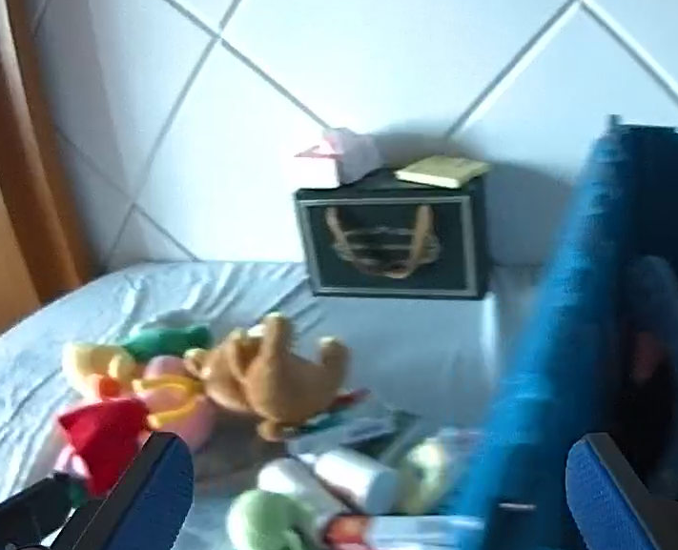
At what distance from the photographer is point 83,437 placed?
23.13 inches

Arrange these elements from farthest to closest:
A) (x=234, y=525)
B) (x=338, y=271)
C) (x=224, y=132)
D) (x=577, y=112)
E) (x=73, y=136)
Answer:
1. (x=73, y=136)
2. (x=224, y=132)
3. (x=338, y=271)
4. (x=577, y=112)
5. (x=234, y=525)

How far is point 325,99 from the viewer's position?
0.935 metres

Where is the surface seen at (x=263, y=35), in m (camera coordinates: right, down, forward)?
(-0.130, -0.398, 0.920)

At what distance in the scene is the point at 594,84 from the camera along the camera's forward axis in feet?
2.534

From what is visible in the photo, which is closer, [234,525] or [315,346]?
[234,525]

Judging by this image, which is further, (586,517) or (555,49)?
(555,49)

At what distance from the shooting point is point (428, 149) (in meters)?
0.914

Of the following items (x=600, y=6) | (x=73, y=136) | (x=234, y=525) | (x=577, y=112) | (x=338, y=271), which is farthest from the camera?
(x=73, y=136)

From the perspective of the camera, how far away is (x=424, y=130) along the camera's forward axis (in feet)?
2.958

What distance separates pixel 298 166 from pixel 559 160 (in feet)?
1.301

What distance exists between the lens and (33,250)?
118.4cm

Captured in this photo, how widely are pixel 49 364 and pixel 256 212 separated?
467 millimetres

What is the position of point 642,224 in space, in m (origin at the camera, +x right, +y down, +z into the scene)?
(0.342, -0.058, 0.602)

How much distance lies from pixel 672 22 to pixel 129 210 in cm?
107.4

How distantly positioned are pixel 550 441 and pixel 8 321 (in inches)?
56.10

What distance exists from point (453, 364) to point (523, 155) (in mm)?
354

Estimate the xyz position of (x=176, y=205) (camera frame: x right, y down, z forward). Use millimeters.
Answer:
(-326, -139, 1146)

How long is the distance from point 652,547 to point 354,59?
897mm

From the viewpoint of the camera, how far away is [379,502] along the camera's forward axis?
0.513m

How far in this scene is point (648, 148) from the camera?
22.42 inches

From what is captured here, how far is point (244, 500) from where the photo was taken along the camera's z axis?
50.3 cm

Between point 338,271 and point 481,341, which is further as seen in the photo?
point 338,271
